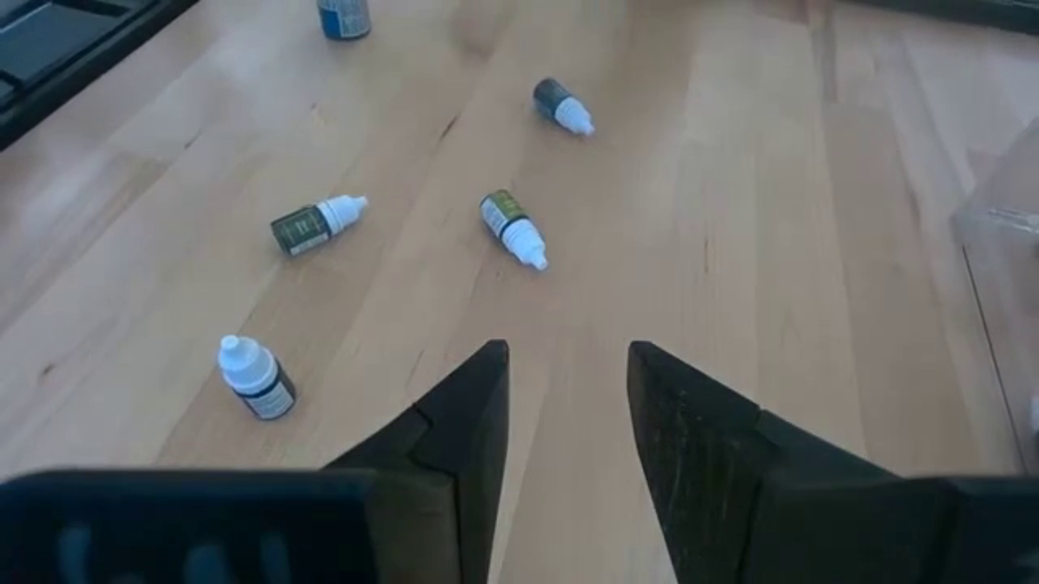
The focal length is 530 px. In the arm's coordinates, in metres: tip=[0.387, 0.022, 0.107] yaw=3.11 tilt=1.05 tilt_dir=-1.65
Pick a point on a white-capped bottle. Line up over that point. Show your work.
White-capped bottle: at (257, 380)
Going straight down, the gripper lands at: (522, 531)
Offset right in the picture ≈ -0.099 m
Offset up in the picture ≈ 0.041 m
Picture right, in the arm's axes = (cos(yaw), sin(yaw)) = (cos(3.11), sin(3.11)) = (-1.000, 0.032)
Picture up, in the arm's axes = (-sin(yaw), cos(yaw)) = (-0.032, -1.000)
Move = offset right × picture right + offset up × picture up = -0.099 × (-1.000, 0.032) + 0.041 × (-0.032, -1.000) = (0.098, -0.044) m
Target = tip + move = (0.387, 0.022) + (0.098, -0.044) = (0.485, -0.022) m
Length of the move = √(0.098² + (-0.044)²) = 0.107 m
Already lined up (within 0.02 m)? 0.107 ≥ 0.02, so no
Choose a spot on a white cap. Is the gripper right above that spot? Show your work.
White cap: at (341, 208)
Going straight down, the gripper lands at: (522, 531)
Offset right in the picture ≈ -0.093 m
Offset up in the picture ≈ 0.144 m
Picture right, in the arm's axes = (cos(yaw), sin(yaw)) = (cos(3.11), sin(3.11)) = (-1.000, 0.032)
Picture up, in the arm's axes = (-sin(yaw), cos(yaw)) = (-0.032, -1.000)
Move = offset right × picture right + offset up × picture up = -0.093 × (-1.000, 0.032) + 0.144 × (-0.032, -1.000) = (0.088, -0.147) m
Target = tip + move = (0.387, 0.022) + (0.088, -0.147) = (0.475, -0.125) m
Length of the move = √(0.088² + (-0.147)²) = 0.171 m
Lined up (within 0.02 m)? 0.171 ≥ 0.02, so no
